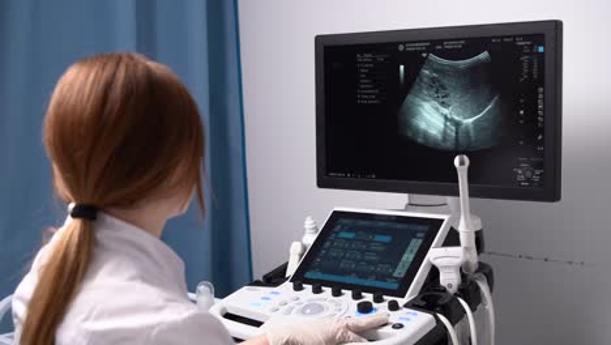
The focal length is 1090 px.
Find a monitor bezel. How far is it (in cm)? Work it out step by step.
Location: (448, 34)
Opposite edges: (317, 113), (560, 107)
Span in the image = sqrt((560 - 317)^2 + (113 - 107)^2) = 243 px
Real span ≈ 47.6 cm
Depth = focal length * real span / span in the image = 1090 * 47.6 / 243 = 213.5 cm
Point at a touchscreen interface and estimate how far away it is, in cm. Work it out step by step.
Location: (368, 251)
Opposite edges: (299, 265), (432, 239)
Span in the image = sqrt((432 - 299)^2 + (265 - 239)^2) = 136 px
Real span ≈ 27.7 cm
Depth = focal length * real span / span in the image = 1090 * 27.7 / 136 = 222.0 cm
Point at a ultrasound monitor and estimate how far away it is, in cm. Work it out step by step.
Location: (441, 110)
Opposite edges: (316, 110), (559, 110)
Span in the image = 559 - 316 = 243 px
Real span ≈ 50.1 cm
Depth = focal length * real span / span in the image = 1090 * 50.1 / 243 = 224.7 cm
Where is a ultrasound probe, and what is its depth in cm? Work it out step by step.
Location: (466, 217)
Opposite edges: (460, 154), (471, 275)
Span in the image = sqrt((471 - 460)^2 + (275 - 154)^2) = 121 px
Real span ≈ 23.7 cm
Depth = focal length * real span / span in the image = 1090 * 23.7 / 121 = 213.5 cm
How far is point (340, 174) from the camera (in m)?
2.394
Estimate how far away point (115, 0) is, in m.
2.619
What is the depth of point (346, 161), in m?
2.384
